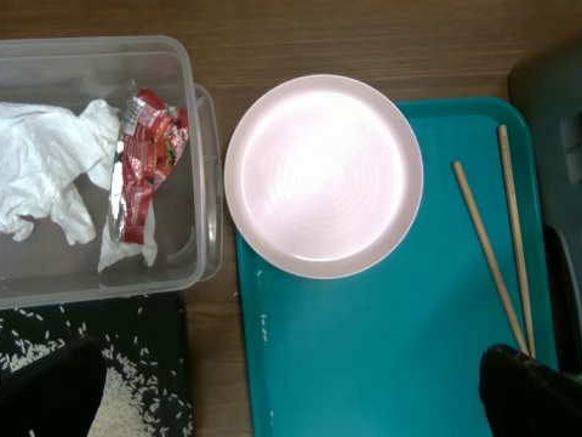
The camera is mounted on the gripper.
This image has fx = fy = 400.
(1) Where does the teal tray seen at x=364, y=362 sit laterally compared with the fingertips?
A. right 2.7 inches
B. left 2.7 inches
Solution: A
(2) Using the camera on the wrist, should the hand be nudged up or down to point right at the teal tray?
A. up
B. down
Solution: B
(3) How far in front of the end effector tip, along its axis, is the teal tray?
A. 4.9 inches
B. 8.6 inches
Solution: B
